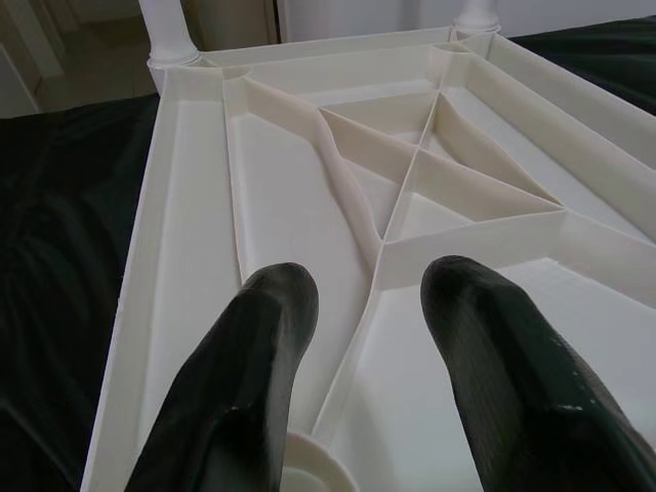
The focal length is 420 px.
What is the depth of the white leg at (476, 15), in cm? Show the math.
True span ≈ 3.4 cm
Edges: (459, 15), (497, 15)
Span in pixels = 497 - 459 = 38 px
Distance from the camera = focal length * true span / span in pixels = 420 * 3.4 / 38 = 37.6 cm
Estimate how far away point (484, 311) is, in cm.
7.3
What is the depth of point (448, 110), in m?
0.281
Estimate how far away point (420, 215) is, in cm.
22.6
